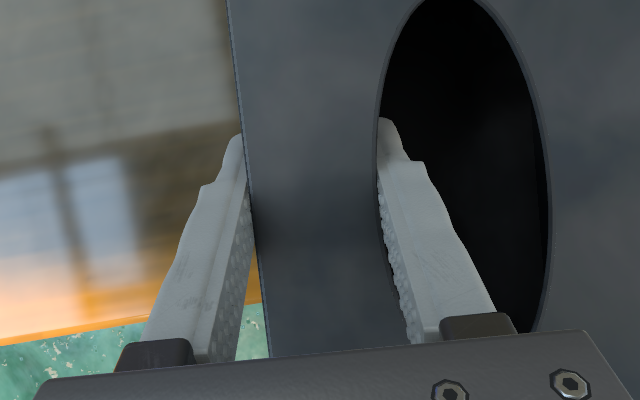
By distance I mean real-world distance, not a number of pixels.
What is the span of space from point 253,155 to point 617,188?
106mm

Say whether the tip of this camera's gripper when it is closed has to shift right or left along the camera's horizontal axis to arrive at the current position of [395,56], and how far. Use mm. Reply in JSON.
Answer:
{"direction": "right", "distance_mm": 38}

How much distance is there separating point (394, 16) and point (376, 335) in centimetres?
9.3

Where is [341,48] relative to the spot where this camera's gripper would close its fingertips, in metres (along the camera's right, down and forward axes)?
(0.009, -0.022, -0.043)

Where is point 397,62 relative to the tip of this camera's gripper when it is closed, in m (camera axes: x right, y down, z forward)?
(0.039, -0.043, 0.035)

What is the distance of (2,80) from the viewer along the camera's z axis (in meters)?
0.340

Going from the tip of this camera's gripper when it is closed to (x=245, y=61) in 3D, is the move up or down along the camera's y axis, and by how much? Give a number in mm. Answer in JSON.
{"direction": "up", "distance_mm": 19}

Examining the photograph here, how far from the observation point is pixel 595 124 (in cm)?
12.3

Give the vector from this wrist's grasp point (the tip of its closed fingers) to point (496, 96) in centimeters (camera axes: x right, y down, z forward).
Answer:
(8.6, -2.7, 3.5)

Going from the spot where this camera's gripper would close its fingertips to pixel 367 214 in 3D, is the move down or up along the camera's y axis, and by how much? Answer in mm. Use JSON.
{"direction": "down", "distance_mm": 25}

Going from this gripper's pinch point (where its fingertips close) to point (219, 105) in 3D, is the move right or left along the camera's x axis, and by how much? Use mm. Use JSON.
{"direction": "left", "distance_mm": 76}

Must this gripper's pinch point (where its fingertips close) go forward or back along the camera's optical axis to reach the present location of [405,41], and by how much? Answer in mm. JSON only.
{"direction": "forward", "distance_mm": 34}

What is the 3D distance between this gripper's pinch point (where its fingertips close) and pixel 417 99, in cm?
6.6

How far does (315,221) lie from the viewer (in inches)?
5.02

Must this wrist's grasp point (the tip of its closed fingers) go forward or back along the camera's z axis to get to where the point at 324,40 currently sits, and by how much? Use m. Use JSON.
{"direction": "back", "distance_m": 0.043}

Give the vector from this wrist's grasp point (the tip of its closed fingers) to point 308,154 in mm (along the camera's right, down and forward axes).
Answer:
(-1, 8, -41)

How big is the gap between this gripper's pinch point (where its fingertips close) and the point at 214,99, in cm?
19.5

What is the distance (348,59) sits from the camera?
0.124 m

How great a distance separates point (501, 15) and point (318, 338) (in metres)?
0.108

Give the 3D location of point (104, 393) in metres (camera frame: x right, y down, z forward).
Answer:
(-0.031, 0.028, 0.061)
